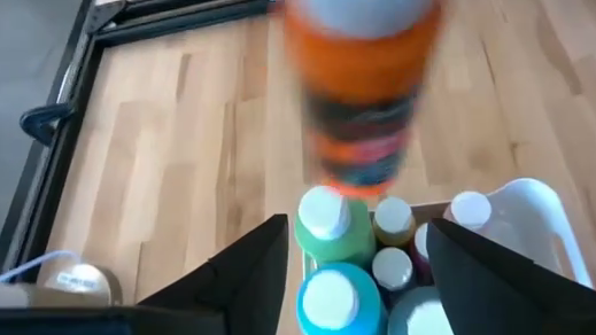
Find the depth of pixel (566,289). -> 6.1 cm
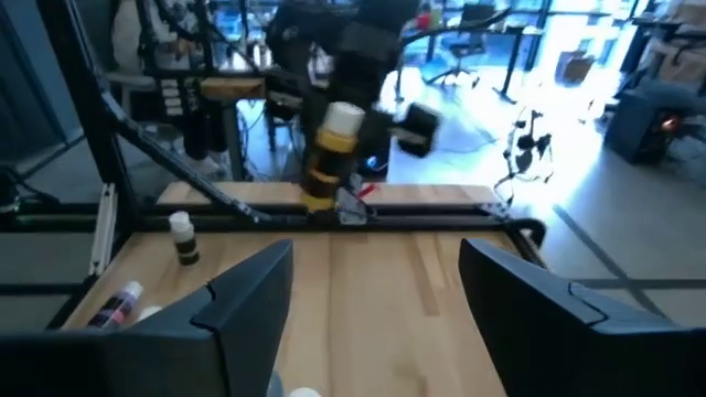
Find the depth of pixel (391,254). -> 65.2 cm
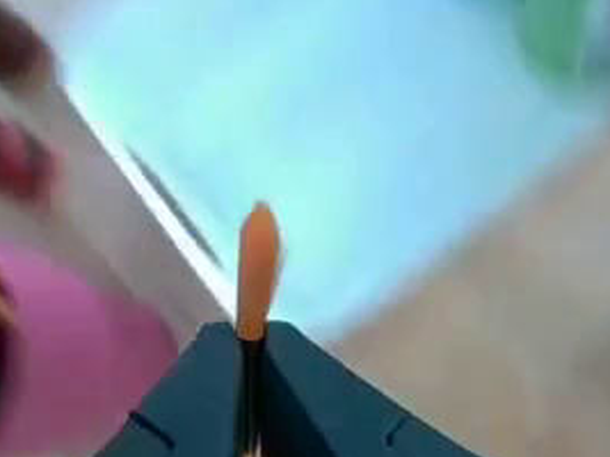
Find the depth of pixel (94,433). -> 23.9 cm
